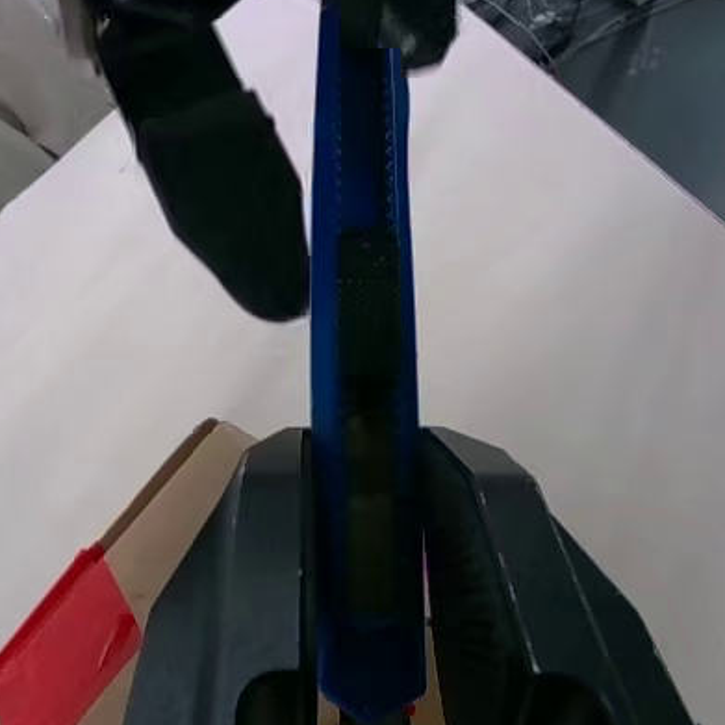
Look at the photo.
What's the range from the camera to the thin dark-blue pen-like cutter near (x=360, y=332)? 9.5 cm
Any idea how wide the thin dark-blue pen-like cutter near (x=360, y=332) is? 1.3 cm
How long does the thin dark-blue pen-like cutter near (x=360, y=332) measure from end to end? 9.3 cm
